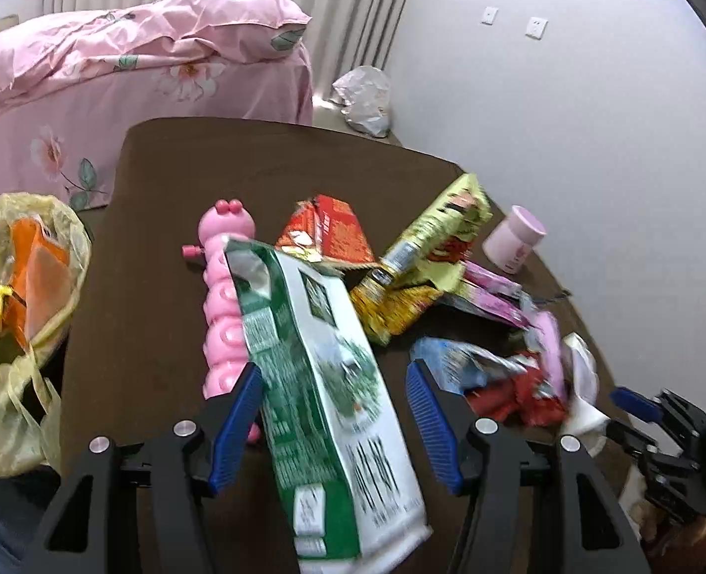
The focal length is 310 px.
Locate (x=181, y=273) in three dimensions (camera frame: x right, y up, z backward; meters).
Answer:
(-0.110, 0.009, -0.174)

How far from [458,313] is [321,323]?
0.478 ft

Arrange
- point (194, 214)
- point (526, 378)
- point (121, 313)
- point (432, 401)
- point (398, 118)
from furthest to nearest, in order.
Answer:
1. point (398, 118)
2. point (194, 214)
3. point (526, 378)
4. point (121, 313)
5. point (432, 401)

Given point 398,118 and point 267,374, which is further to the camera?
point 398,118

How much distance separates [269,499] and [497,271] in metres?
0.315

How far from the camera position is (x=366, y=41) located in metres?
1.600

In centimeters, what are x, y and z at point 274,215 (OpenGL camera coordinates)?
(-6.5, 6.0, -24.3)

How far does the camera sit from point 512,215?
0.301m

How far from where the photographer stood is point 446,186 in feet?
1.411

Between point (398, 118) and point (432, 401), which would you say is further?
point (398, 118)

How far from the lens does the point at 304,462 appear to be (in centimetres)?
9.2

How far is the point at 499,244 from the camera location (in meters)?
0.320

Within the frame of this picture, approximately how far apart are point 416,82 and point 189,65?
58.62 inches

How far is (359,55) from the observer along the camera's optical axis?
1.691 metres

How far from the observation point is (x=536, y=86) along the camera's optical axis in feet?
2.299

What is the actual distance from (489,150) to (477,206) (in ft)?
3.294

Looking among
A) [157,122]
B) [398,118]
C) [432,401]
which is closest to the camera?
[432,401]

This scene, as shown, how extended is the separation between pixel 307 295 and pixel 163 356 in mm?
87

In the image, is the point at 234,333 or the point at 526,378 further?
the point at 526,378

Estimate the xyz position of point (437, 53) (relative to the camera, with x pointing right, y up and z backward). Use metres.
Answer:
(0.457, 1.200, -1.187)

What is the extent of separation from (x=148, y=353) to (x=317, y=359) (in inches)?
3.89

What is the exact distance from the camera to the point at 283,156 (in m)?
0.316

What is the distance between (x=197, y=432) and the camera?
68mm
